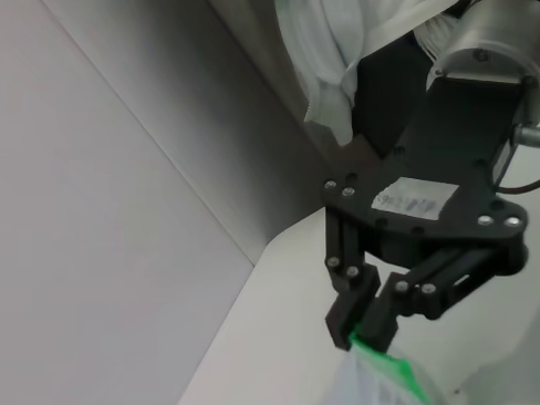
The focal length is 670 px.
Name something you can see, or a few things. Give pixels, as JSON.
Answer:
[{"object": "green strip", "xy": [394, 366]}]

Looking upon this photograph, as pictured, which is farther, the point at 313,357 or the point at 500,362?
the point at 313,357

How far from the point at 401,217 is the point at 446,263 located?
1.02 inches

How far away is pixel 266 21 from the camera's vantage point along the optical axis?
93.4cm

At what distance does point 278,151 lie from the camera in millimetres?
962

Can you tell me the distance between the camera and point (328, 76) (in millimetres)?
755

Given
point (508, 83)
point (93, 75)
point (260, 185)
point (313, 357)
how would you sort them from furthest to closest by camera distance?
point (260, 185) > point (93, 75) > point (313, 357) > point (508, 83)

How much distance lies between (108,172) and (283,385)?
28.7 centimetres

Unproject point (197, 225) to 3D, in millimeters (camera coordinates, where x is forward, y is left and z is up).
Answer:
(750, 81, -25)

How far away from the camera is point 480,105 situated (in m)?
0.298

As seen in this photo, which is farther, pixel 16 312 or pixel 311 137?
pixel 311 137

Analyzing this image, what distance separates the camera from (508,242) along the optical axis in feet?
0.786

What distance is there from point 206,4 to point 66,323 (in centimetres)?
52.2

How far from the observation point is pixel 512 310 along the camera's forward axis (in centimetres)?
39.4

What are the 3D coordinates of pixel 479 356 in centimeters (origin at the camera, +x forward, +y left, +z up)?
(38.1, -11.7, -8.7)

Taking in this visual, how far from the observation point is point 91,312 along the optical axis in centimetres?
58.1

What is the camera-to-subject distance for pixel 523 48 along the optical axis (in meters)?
0.293

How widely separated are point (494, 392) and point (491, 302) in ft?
0.251
